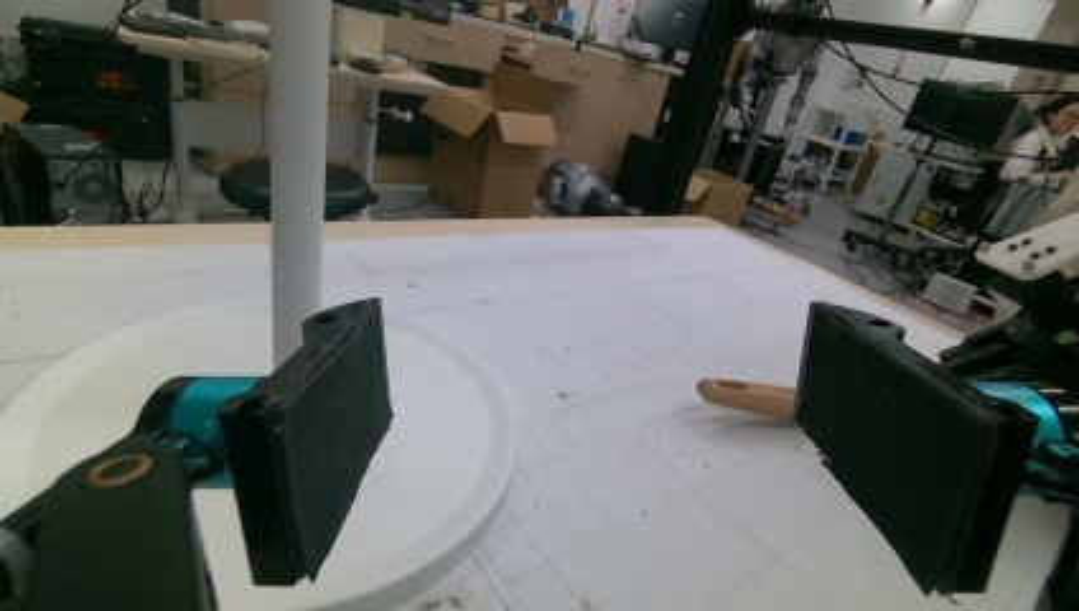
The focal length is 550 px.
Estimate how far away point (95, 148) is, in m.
1.420
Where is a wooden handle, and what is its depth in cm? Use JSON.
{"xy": [767, 400], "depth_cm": 33.0}
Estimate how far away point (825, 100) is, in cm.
464.5
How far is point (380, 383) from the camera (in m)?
0.096
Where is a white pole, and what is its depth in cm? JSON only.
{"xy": [291, 39], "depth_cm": 17.8}
